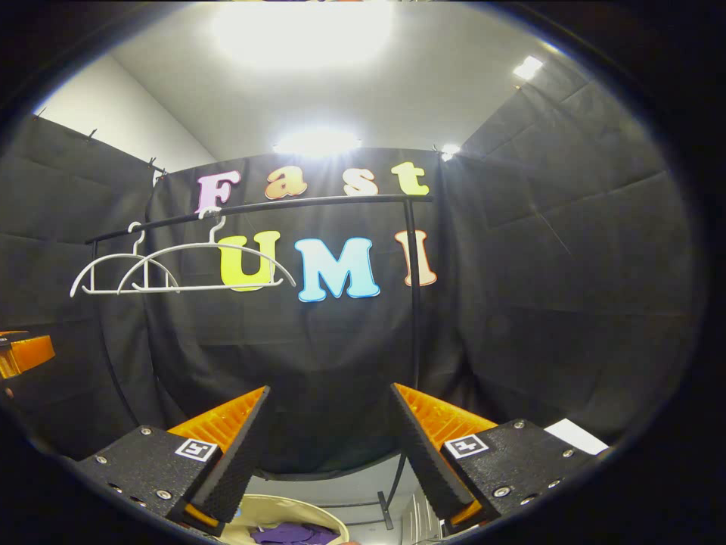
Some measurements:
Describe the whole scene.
A wide-angle view shows a space lined with black curtains, with colourful letters spelling "Fast UMI" on the back one. Two white hangers hang from a black clothes rack, and a pale container with purple fabric sits below. Black and orange gripper fingers reach in from the bottom, under bright ceiling lights.
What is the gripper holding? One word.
Nothing
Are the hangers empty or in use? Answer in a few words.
Empty, no clothes on them
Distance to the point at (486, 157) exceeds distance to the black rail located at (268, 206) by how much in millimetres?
424 mm
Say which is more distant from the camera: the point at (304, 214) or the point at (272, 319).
the point at (304, 214)
